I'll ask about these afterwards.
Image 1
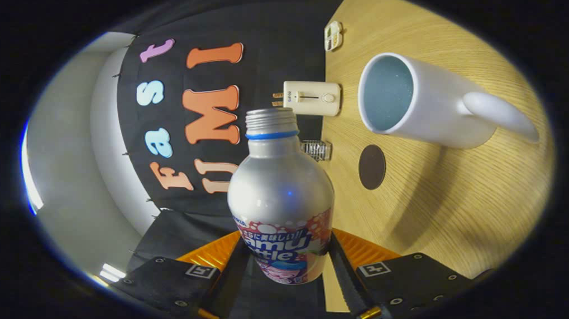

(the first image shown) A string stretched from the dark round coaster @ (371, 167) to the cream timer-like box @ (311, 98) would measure 26.8 centimeters.
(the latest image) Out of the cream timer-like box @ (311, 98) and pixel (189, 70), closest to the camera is the cream timer-like box @ (311, 98).
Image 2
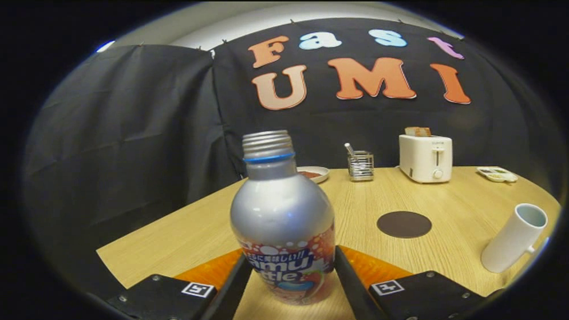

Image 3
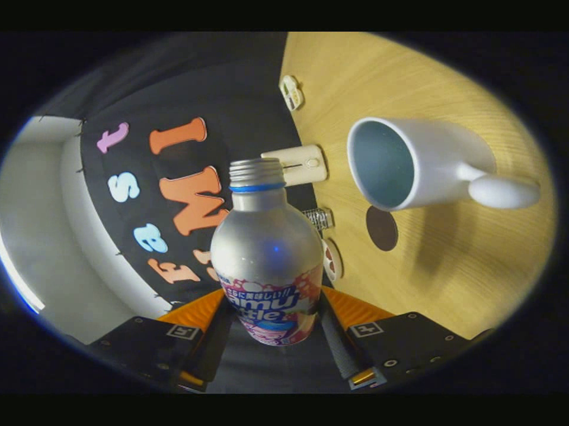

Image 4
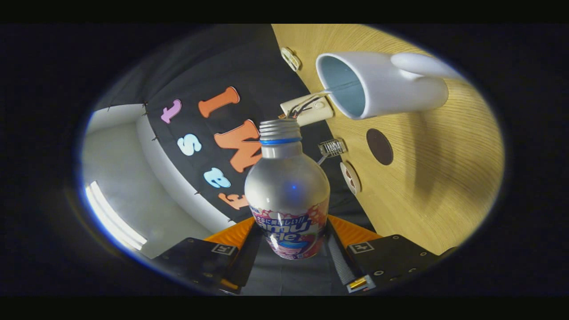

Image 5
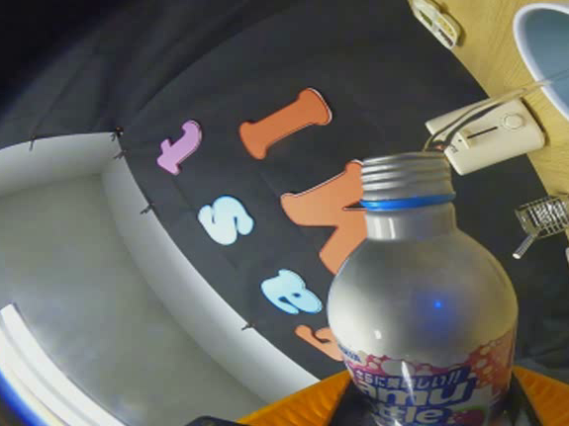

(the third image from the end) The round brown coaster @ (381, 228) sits 26.9 centimeters from the camera.
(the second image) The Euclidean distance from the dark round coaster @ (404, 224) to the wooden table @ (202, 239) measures 30.3 centimeters.
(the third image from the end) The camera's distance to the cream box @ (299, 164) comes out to 42.9 centimeters.
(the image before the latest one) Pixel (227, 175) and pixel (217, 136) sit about 38.2 centimeters from each other.
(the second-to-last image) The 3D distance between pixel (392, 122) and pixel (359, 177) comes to 37.8 centimeters.
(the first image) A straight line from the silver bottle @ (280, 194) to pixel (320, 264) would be 10.1 centimeters long.
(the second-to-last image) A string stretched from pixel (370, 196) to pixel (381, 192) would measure 12.3 centimeters.
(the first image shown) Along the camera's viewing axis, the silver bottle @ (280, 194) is 8.6 centimeters out.
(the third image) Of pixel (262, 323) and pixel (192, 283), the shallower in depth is pixel (262, 323).
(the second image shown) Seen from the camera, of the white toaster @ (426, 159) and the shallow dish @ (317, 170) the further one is the shallow dish.
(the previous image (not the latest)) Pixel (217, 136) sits 78.3 centimeters from the camera.
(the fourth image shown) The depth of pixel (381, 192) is 31.6 centimeters.
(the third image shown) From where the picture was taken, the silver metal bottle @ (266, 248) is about 8.6 centimeters away.
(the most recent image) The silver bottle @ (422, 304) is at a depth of 7.5 centimeters.
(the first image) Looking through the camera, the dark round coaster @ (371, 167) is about 27.9 centimeters away.
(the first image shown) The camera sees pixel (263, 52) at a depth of 58.0 centimeters.
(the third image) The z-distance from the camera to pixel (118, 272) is 107.0 centimeters.
